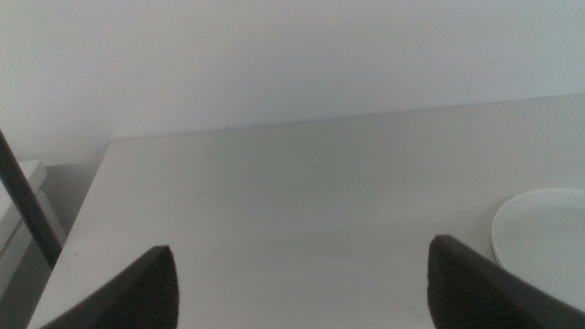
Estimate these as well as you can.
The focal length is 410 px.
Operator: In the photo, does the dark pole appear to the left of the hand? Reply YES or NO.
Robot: YES
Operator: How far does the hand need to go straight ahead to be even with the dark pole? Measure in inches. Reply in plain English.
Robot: About 10in, forward only.
